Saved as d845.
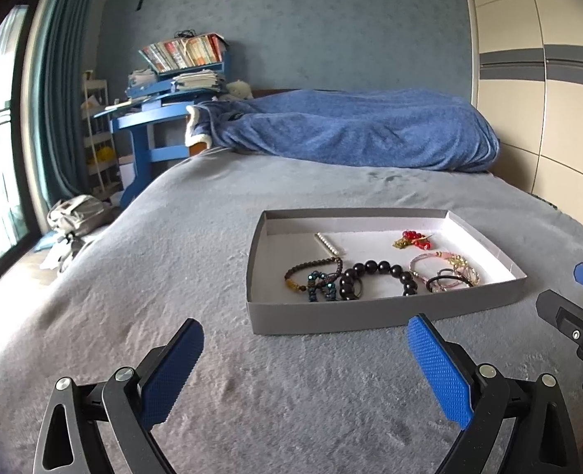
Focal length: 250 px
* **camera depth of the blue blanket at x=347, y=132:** 0.935 metres
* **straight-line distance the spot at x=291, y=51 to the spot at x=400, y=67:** 0.780 metres
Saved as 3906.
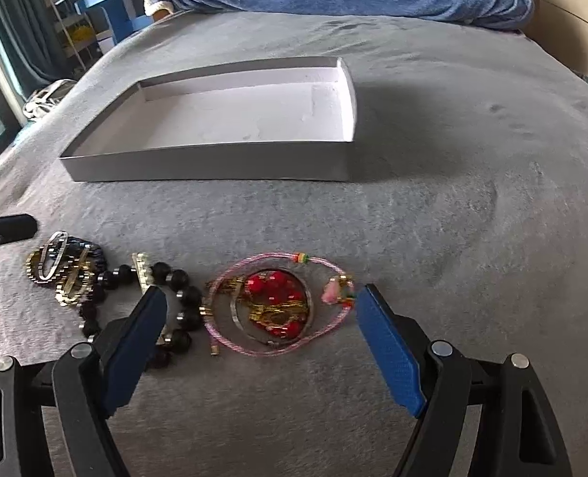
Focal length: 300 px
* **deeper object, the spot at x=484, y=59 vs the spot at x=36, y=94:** the spot at x=36, y=94
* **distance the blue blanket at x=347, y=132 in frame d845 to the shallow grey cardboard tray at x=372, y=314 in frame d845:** 0.904 metres
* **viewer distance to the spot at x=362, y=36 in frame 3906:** 0.478 metres
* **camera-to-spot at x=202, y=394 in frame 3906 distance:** 0.132 metres
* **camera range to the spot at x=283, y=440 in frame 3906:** 0.117 metres
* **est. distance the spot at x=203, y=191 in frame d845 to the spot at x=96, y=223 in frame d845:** 1.104 metres
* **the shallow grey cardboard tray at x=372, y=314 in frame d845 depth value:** 0.183 metres
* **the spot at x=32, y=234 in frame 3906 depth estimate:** 0.160 metres
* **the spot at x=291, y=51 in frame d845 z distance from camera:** 1.415 metres
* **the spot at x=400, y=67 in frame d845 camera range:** 1.419 metres
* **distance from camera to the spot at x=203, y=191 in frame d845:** 0.543 metres
